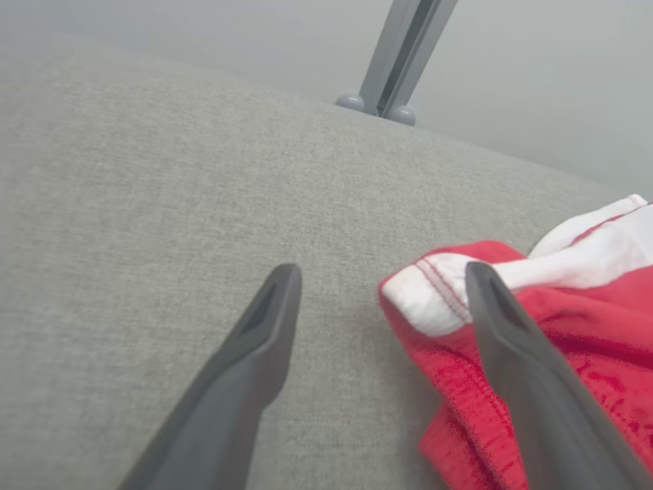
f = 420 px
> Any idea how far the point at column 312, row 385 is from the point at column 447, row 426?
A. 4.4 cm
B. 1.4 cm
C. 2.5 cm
A
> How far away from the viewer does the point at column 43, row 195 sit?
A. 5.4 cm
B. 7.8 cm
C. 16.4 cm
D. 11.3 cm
C
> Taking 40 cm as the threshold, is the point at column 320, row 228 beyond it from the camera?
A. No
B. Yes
A
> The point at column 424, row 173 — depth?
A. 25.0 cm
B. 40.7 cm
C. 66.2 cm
A
